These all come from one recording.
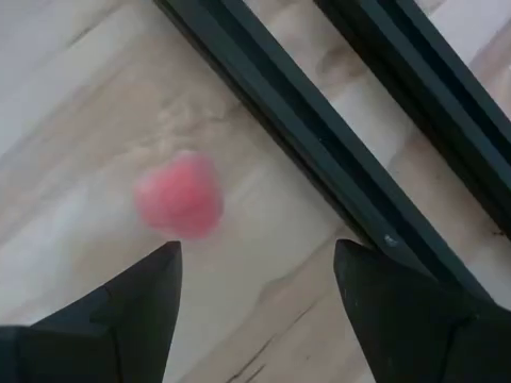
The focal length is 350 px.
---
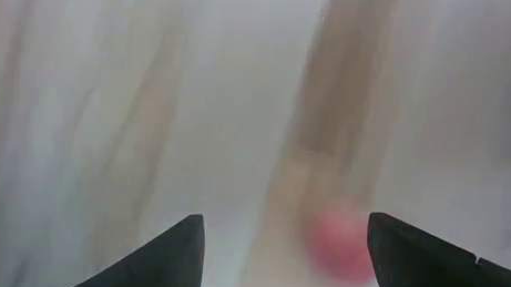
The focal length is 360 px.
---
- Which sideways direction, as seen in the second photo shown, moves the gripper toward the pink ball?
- right
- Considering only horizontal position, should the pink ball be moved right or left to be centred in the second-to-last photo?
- right
